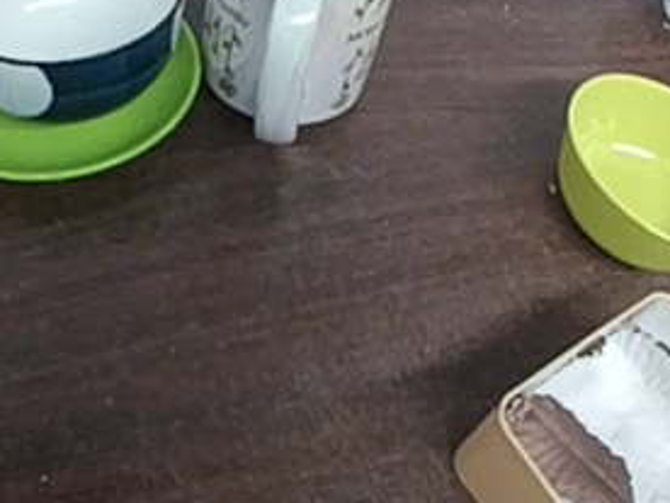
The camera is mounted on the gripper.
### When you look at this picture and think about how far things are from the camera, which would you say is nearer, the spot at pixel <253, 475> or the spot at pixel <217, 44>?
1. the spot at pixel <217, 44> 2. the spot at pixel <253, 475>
2. the spot at pixel <253, 475>

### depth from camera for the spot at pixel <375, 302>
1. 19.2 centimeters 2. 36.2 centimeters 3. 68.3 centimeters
2. 36.2 centimeters

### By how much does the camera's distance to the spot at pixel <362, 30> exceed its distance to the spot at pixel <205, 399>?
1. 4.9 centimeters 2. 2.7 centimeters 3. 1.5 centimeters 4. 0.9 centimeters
1. 4.9 centimeters

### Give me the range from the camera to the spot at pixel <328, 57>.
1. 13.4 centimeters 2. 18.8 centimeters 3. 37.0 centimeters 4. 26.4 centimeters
3. 37.0 centimeters

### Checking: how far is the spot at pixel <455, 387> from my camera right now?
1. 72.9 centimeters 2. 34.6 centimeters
2. 34.6 centimeters

